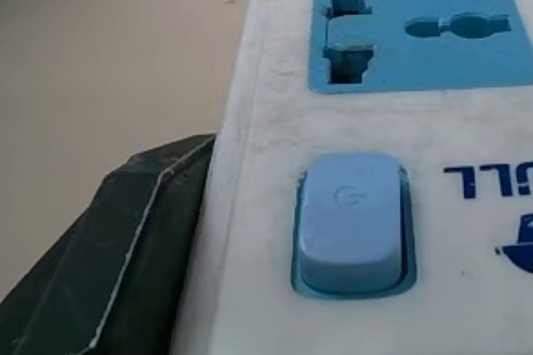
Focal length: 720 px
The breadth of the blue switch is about 0.011 meters.
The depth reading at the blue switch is 0.069 meters.
